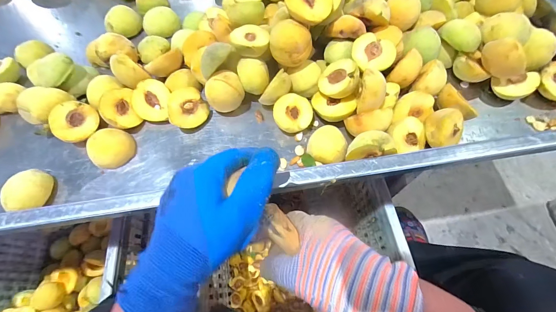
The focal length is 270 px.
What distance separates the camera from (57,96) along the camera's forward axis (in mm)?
403

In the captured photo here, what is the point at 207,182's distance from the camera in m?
0.204

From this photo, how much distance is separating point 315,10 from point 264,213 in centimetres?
28.4

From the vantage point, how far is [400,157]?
1.057ft

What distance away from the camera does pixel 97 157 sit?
37.2 cm

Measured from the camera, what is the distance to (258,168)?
0.679 ft

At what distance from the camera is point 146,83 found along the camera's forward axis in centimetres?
40.3

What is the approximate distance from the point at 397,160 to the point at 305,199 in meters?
0.435

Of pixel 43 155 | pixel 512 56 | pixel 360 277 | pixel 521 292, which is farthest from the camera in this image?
pixel 43 155

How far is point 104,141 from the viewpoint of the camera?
0.371 metres

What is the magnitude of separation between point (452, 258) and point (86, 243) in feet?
2.625

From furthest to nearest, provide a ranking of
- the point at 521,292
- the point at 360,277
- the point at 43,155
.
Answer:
the point at 43,155 > the point at 521,292 > the point at 360,277

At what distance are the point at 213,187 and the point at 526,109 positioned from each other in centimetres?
48.0

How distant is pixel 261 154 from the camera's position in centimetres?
21.5

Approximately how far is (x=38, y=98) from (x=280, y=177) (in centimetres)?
37.6

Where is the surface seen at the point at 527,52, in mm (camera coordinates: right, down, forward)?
(370, -155, 404)

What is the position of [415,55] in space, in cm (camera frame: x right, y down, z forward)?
(19.4, -14.2, 38.3)

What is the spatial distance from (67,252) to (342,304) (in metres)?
0.779

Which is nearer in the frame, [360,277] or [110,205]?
[360,277]

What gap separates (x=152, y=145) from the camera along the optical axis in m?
0.402

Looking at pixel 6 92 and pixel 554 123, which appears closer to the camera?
pixel 554 123

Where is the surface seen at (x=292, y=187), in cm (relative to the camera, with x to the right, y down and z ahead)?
(1.7, 3.6, 31.3)
